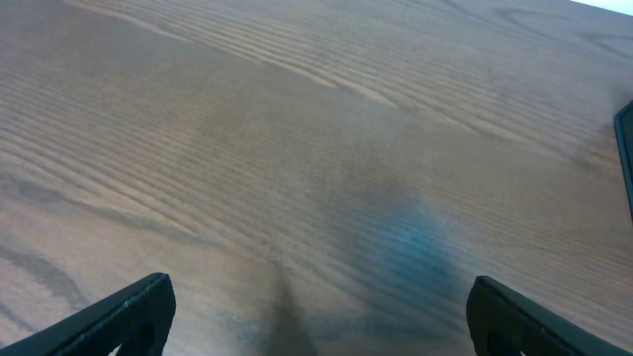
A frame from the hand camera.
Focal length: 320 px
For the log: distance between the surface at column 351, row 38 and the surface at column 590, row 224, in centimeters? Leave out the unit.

28.3

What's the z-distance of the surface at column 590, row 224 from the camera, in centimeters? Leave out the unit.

24.3

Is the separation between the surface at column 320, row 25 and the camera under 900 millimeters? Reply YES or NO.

YES

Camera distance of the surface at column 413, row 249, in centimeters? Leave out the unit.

21.8

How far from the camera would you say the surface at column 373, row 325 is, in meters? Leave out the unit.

0.188

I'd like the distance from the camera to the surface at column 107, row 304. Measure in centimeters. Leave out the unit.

7.2

